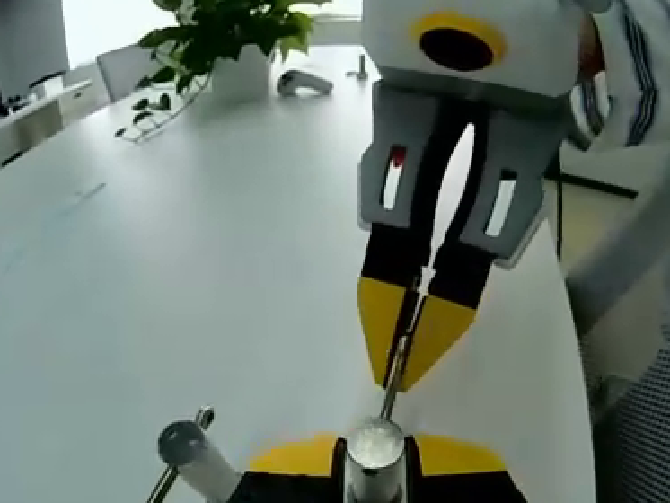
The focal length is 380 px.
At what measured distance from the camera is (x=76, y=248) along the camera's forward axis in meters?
0.348

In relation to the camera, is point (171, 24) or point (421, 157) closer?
point (421, 157)

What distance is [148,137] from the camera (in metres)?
0.645

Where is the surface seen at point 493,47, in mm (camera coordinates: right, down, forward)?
(45, -60, 93)

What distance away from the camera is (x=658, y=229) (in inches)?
7.61

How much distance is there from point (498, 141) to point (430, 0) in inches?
2.74

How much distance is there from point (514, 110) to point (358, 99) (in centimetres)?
65.9

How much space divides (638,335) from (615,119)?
0.159 metres

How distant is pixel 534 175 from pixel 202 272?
258mm

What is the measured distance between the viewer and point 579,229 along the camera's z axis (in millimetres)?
1548

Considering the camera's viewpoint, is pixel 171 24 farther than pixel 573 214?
Yes

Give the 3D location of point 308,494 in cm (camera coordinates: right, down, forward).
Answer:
(-0.7, 5.5, 7.4)

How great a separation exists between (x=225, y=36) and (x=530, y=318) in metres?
0.752

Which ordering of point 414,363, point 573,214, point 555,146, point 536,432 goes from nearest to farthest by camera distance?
point 555,146 → point 414,363 → point 536,432 → point 573,214

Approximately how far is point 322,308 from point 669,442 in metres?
0.253

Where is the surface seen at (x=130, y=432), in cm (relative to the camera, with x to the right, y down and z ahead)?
(-12.4, 10.4, 18.3)

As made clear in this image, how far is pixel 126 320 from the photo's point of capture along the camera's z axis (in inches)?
10.18

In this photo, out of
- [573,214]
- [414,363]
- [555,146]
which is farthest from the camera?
[573,214]

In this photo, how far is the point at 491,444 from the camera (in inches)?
6.65

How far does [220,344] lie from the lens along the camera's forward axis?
0.783 ft

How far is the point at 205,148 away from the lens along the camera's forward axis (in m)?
0.552

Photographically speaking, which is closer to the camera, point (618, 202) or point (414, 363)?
point (414, 363)

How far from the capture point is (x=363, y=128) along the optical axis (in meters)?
0.578
